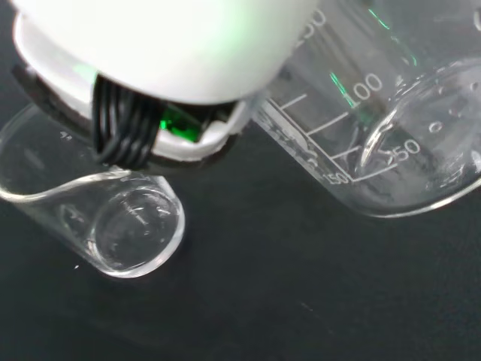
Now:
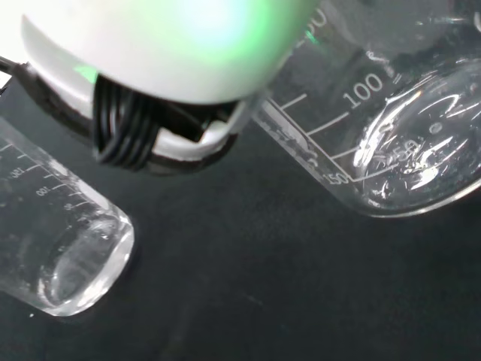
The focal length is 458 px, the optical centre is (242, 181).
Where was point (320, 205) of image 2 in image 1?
[360, 242]
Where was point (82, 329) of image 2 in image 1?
[139, 293]
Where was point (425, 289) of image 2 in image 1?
[436, 328]
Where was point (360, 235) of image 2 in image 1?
[391, 276]
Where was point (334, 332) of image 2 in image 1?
[369, 344]
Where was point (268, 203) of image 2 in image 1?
[315, 227]
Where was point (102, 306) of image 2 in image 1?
[158, 276]
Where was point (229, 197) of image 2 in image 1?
[278, 210]
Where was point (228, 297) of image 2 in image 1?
[281, 298]
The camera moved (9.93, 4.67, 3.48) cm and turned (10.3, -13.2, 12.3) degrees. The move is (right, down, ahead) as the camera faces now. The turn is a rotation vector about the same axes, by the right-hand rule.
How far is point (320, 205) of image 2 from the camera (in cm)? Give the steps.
Match in image 1: (360, 242)
Lens distortion: small
Without the rotation = (360, 242) rotated by (-10.3, 13.2, -12.3) degrees = (511, 296)
Shift in x = 511 - 320 = 191 px
Pixels from centre = 511 - 242 = 269 px
Depth = (focal length × move right - pixels from centre × move ahead) / shift = (458 × 9.93 - 269 × 3.48) / 191 = (4547.94 - 936.12) / 191 = 3611.82 / 191 = 18.9 cm
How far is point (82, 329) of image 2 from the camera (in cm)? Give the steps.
Match in image 1: (139, 293)
Lens distortion: small
Without the rotation = (139, 293) rotated by (-10.3, 13.2, -12.3) degrees = (279, 391)
Shift in x = 279 - 82 = 197 px
Pixels from centre = 279 - 242 = 37 px
Depth = (focal length × move right - pixels from centre × move ahead) / shift = (458 × 9.93 - 37 × 3.48) / 197 = (4547.94 - 128.76) / 197 = 4419.18 / 197 = 22.4 cm
